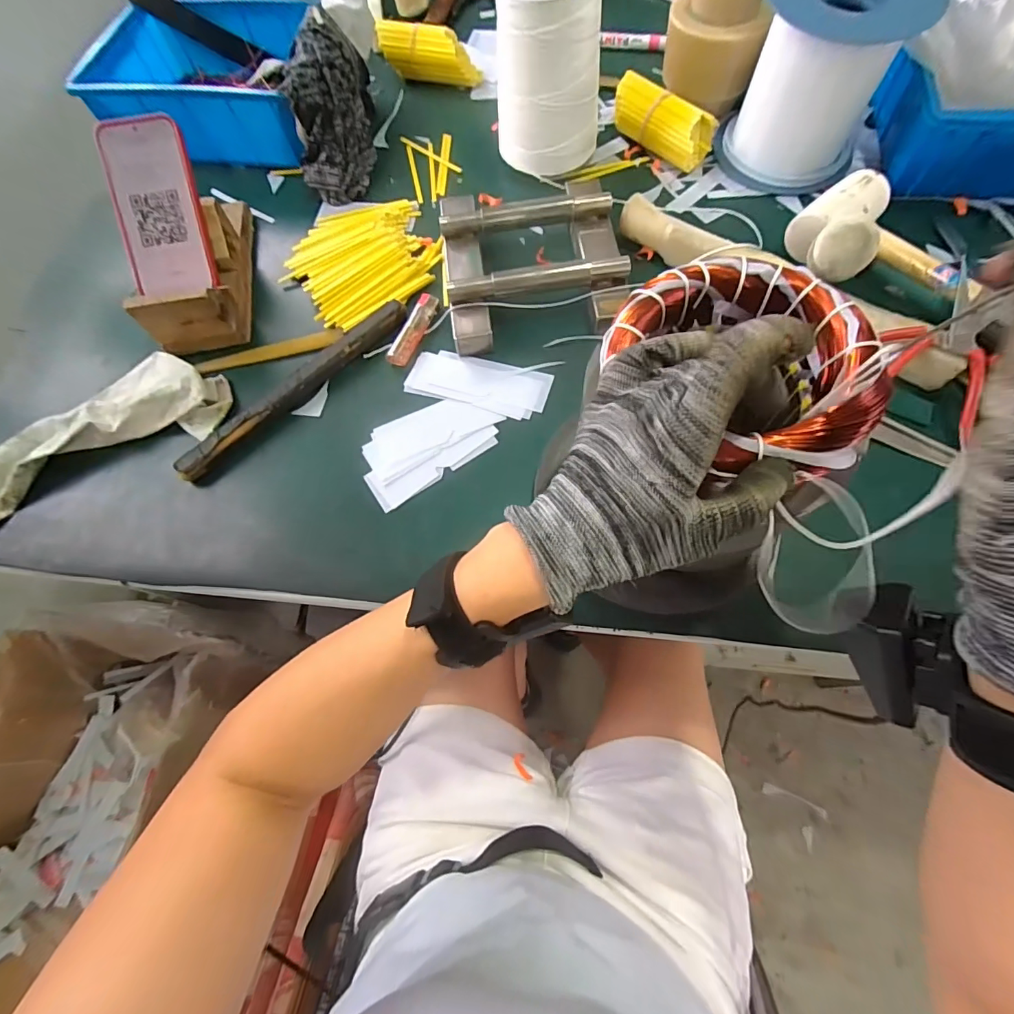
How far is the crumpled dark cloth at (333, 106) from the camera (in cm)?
56.3
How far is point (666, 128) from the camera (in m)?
0.528
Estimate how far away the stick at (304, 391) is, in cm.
46.0
